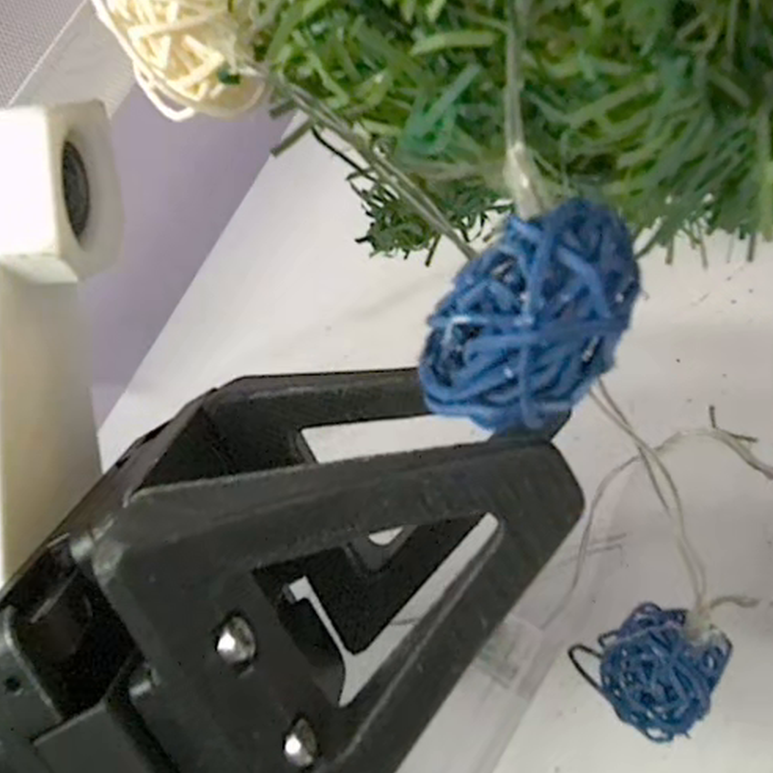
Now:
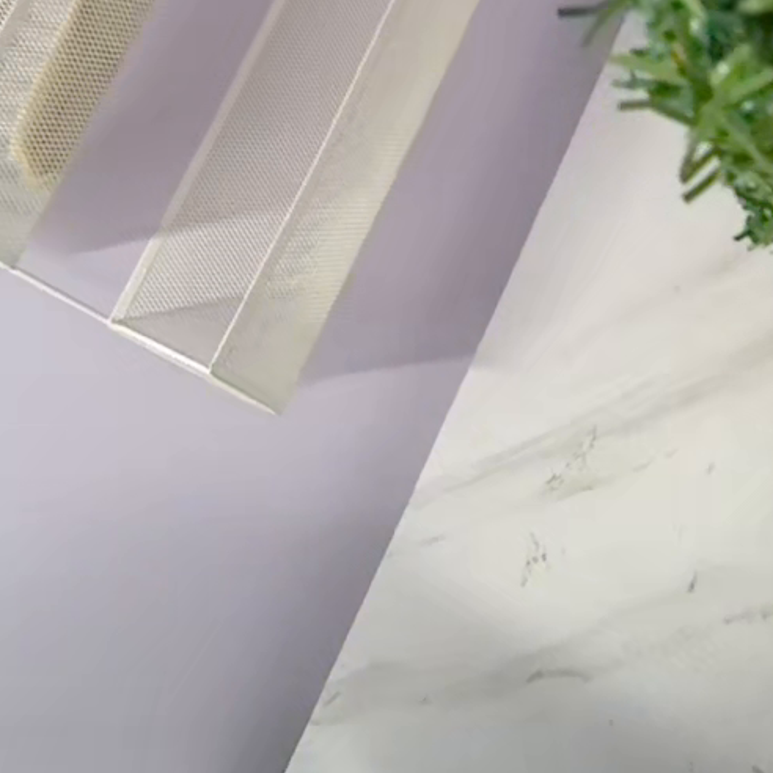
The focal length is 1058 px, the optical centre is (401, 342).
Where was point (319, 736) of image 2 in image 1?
out of view
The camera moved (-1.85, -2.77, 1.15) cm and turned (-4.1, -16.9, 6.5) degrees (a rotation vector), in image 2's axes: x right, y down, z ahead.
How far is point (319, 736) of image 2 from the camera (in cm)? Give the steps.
Match in image 1: out of view, so can't triangulate
Depth by eye ~ 70.2 cm
